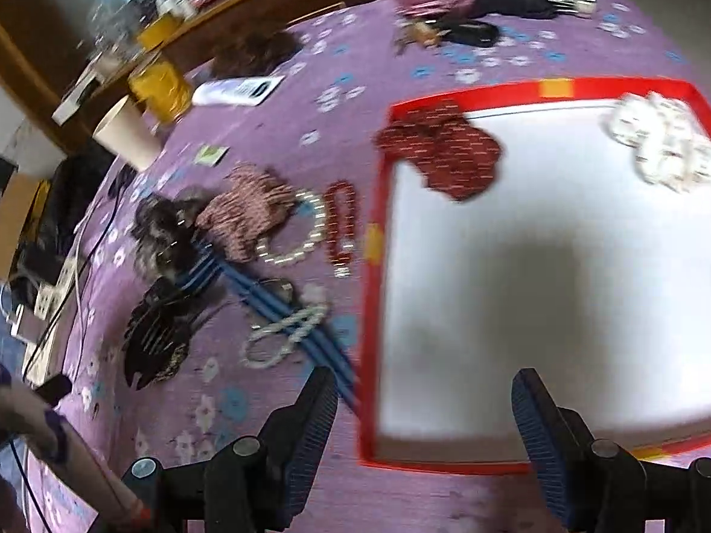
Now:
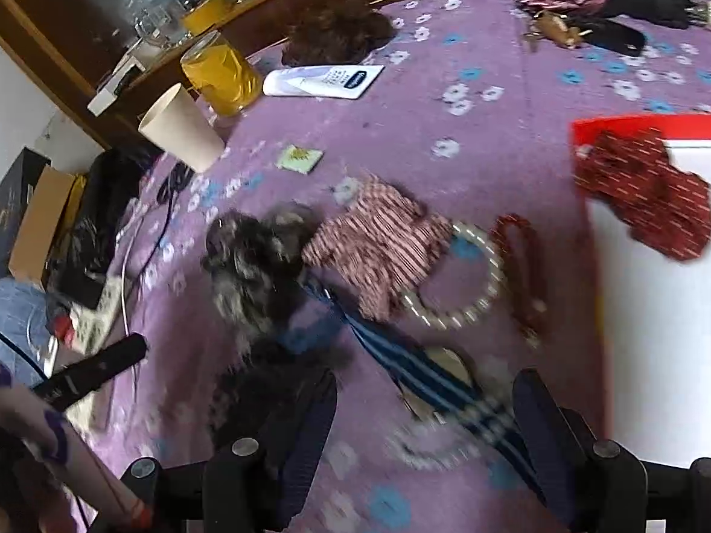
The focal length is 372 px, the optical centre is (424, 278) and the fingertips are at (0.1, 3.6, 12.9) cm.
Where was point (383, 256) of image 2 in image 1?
[241, 215]
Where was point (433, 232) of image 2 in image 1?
[277, 197]
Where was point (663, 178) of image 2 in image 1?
[446, 136]
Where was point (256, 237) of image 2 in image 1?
[167, 211]
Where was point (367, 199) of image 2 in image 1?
[237, 177]
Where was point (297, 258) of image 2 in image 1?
[193, 224]
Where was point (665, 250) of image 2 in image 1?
[446, 193]
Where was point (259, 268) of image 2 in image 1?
[166, 232]
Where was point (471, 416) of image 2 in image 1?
[286, 324]
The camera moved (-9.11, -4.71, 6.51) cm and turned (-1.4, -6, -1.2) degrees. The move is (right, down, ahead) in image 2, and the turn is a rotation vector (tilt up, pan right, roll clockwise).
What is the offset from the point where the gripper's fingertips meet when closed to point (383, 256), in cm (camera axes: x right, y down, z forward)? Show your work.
In image 1: (241, 215)
Lens distortion: too large to triangulate
Depth by eye ≈ 21.2 cm
Right of the camera = (x − centre x) × depth ÷ focal length = (383 − 424) × 21.2 ÷ 372 = -2.3 cm
Down from the camera = (y − centre y) × depth ÷ focal length = (256 − 278) × 21.2 ÷ 372 = -1.3 cm
From the fingertips = (right, down, depth) − fingertips = (-2.3, -1.3, 21.2) − (0.1, 3.6, 12.9) = (-2.4, -4.9, 8.3) cm
Between the fingers? no
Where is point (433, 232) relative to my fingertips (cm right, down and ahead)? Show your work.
In image 1: (277, 197)
Lens distortion: too large to triangulate
Depth by eye ≈ 21.6 cm
Right of the camera = (x − centre x) × depth ÷ focal length = (433 − 424) × 21.6 ÷ 372 = 0.5 cm
Down from the camera = (y − centre y) × depth ÷ focal length = (232 − 278) × 21.6 ÷ 372 = -2.7 cm
From the fingertips = (right, down, depth) − fingertips = (0.5, -2.7, 21.6) − (0.1, 3.6, 12.9) = (0.4, -6.3, 8.7) cm
Between the fingers? no
